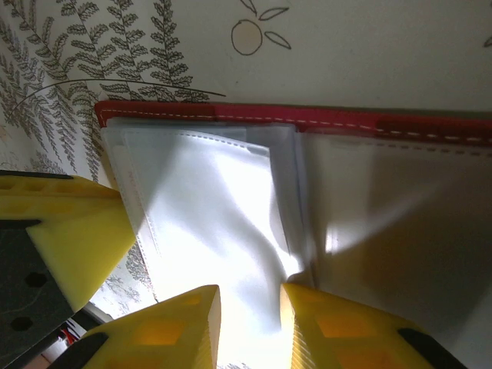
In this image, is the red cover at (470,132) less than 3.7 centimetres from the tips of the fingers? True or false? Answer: false
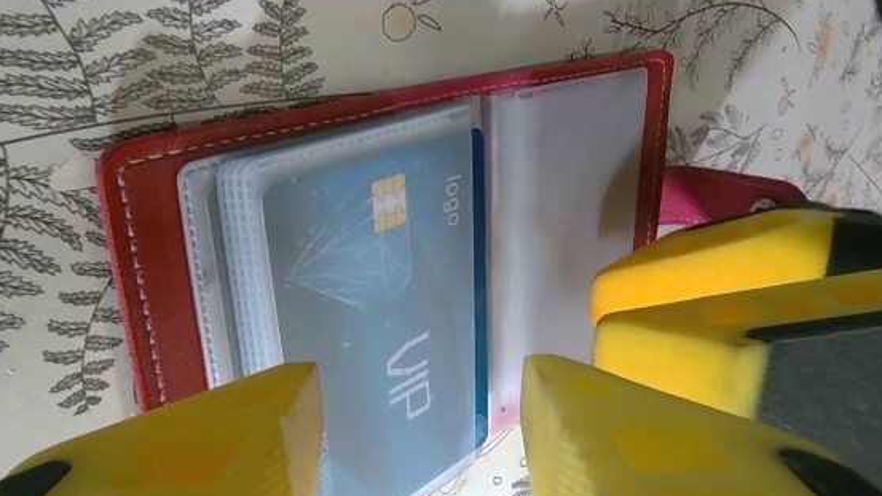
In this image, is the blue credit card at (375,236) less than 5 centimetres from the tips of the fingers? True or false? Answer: true
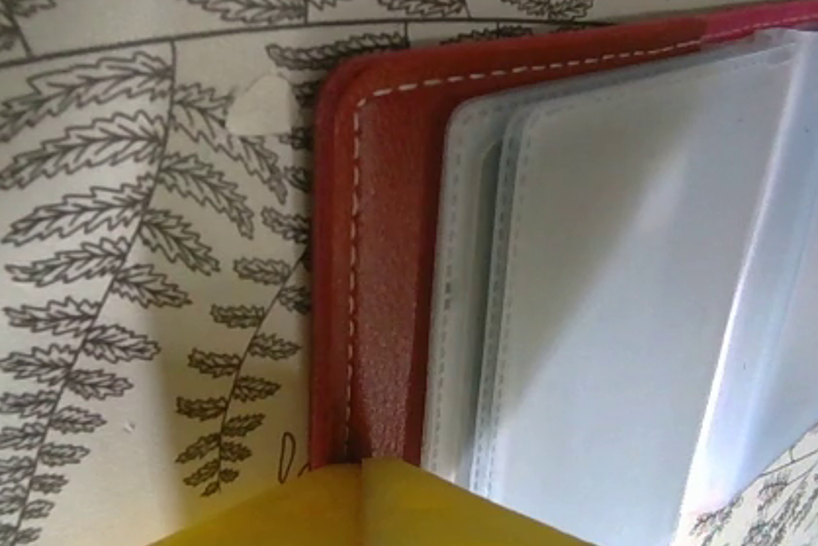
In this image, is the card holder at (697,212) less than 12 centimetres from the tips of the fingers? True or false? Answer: true
